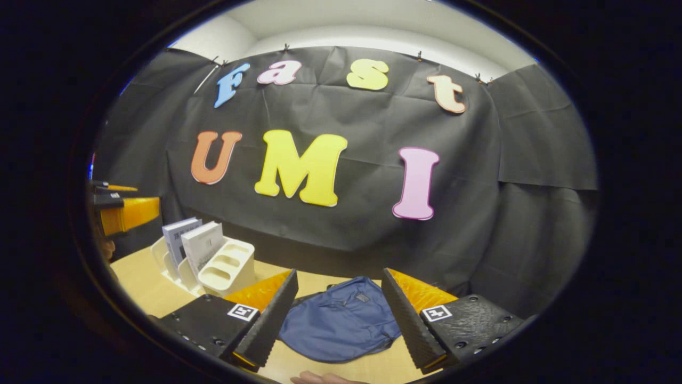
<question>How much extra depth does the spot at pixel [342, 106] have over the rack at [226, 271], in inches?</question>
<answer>10.5</answer>
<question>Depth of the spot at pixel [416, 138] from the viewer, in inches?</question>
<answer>24.2</answer>
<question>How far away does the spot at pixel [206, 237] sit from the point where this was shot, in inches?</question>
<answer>15.6</answer>
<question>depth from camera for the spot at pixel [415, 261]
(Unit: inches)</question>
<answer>26.2</answer>
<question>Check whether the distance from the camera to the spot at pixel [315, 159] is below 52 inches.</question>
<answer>yes</answer>
